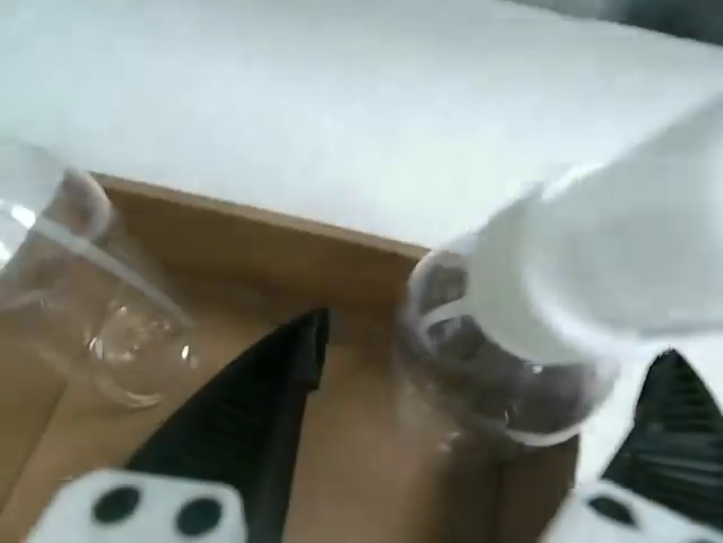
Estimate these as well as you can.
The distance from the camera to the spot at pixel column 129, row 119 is 244mm.
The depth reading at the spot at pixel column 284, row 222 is 154mm.
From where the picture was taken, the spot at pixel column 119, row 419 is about 176mm away.
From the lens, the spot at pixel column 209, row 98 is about 249mm away.
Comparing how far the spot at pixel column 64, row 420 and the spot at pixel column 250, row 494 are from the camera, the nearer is the spot at pixel column 250, row 494.
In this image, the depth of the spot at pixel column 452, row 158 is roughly 232mm.
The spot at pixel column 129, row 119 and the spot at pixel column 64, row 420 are 142mm apart.
